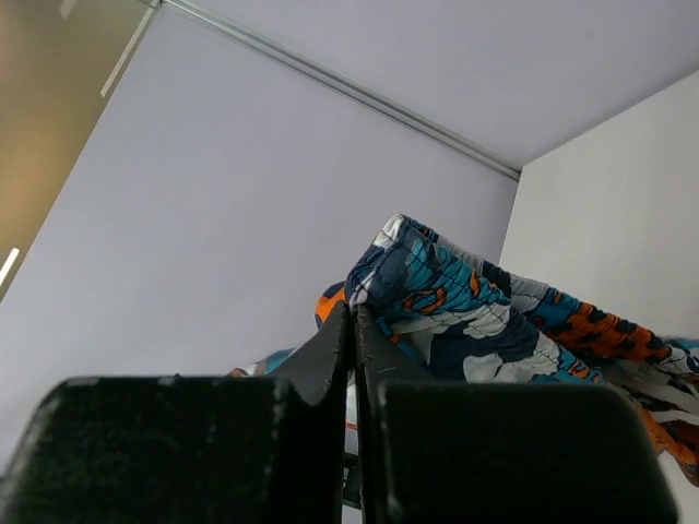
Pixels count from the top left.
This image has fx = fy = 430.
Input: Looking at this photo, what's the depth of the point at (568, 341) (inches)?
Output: Looks like 7.8 inches.
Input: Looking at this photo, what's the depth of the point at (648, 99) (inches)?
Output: Looks like 30.9 inches.
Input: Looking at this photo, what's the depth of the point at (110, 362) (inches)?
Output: Looks like 31.8 inches.
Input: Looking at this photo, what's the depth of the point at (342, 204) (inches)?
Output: Looks like 38.5 inches.
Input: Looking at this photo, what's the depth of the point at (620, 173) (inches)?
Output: Looks like 30.8 inches.
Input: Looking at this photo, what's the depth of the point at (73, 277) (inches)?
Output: Looks like 31.9 inches.
